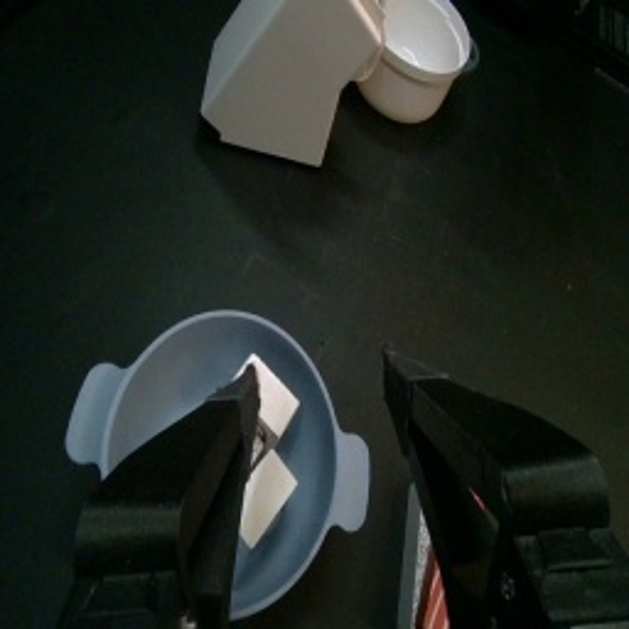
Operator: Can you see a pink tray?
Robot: no
Operator: Tell me how far into the scene the pale blue bowl seen at (x=148, y=396) sits, measured from the camera.
Robot: 21.6 centimeters
Operator: how far is the spot at (x=156, y=259) from the spot at (x=94, y=158) in real life
Robot: 8.5 centimeters
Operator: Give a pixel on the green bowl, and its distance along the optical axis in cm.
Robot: not in this picture
